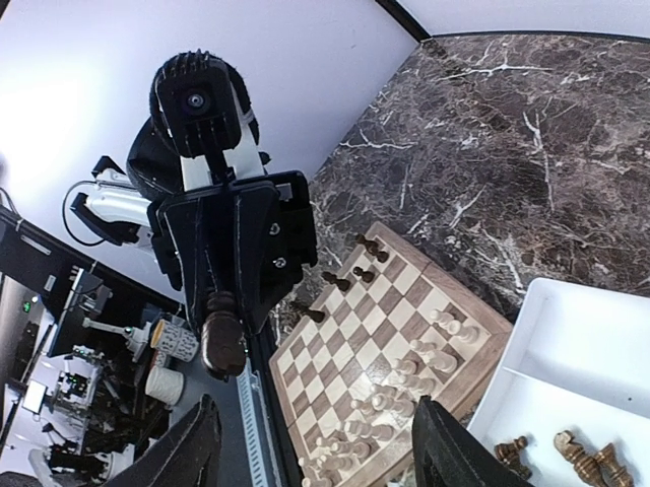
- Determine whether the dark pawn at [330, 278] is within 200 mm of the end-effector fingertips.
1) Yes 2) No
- 2) No
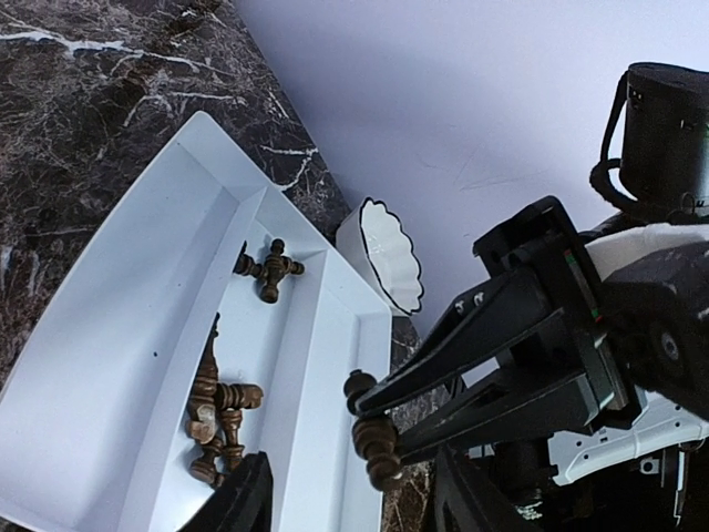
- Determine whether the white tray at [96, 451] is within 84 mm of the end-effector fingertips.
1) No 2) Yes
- 1) No
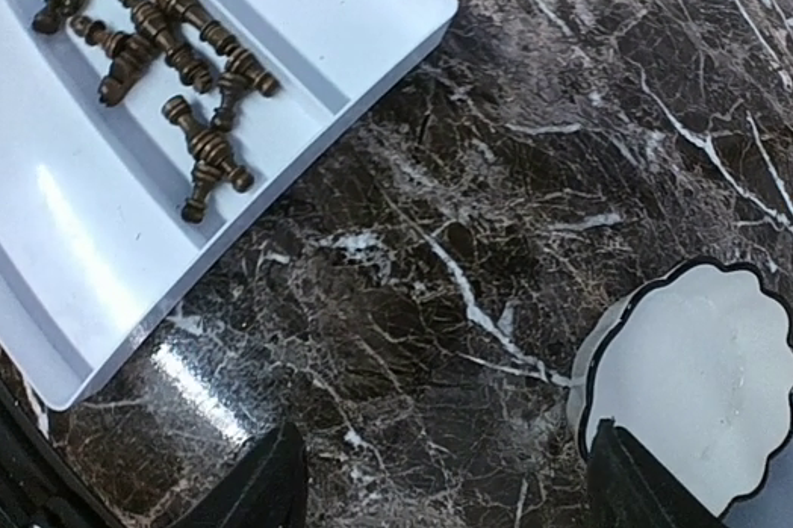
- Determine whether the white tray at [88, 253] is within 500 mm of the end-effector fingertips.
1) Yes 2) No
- 1) Yes
